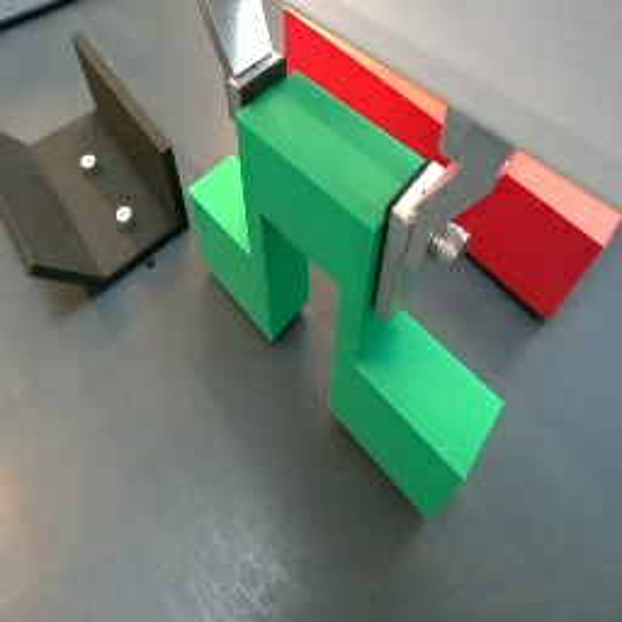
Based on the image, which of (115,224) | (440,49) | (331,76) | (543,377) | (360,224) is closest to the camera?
(440,49)

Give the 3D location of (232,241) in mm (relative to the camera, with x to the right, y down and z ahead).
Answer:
(-35, -25, 186)

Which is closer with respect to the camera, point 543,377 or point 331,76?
point 543,377

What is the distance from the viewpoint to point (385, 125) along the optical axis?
246 millimetres

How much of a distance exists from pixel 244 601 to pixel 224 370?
8.4 cm

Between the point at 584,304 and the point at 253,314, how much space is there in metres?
0.200

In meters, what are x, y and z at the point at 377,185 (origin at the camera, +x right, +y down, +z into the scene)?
(0.023, -0.029, 0.118)

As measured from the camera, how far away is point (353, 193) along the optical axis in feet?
0.383

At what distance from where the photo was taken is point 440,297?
229 mm

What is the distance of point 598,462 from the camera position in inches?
7.44

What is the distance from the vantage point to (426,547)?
171 millimetres

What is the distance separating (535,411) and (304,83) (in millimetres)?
171

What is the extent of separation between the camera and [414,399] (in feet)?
0.481

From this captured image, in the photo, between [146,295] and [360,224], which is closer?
[360,224]

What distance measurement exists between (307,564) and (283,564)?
0.035ft

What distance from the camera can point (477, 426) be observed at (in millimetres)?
142

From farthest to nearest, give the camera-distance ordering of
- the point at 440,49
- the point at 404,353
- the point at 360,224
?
the point at 404,353, the point at 360,224, the point at 440,49

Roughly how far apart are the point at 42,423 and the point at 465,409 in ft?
0.656

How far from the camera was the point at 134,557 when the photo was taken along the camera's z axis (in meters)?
0.166

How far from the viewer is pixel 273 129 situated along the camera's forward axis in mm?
131

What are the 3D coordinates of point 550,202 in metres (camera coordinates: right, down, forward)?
(0.124, -0.041, 0.189)

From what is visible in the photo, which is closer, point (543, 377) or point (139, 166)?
point (543, 377)

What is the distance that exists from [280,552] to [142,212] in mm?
177
